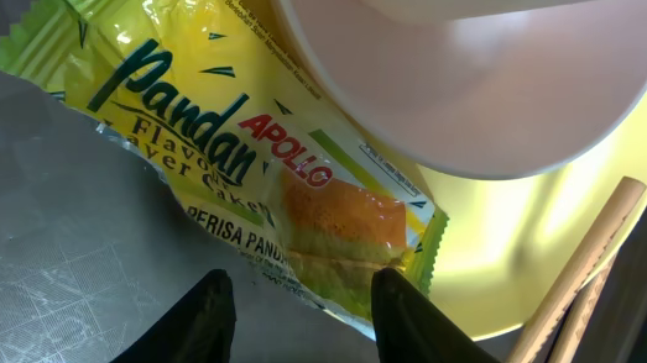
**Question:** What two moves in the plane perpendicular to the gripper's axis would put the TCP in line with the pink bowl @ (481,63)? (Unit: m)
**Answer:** right 0.063m and up 0.038m

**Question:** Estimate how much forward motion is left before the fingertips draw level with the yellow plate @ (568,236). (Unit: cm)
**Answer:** 5.5cm

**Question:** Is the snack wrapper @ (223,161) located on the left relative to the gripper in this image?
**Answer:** yes

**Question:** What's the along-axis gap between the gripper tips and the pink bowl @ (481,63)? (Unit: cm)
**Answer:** 6.4cm

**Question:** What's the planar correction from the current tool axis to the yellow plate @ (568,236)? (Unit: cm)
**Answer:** right 10.7cm and down 2.8cm

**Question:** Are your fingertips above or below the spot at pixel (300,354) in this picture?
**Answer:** above

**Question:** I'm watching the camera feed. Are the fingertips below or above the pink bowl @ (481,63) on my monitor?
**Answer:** below

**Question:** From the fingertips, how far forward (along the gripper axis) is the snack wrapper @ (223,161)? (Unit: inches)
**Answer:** 0.6in

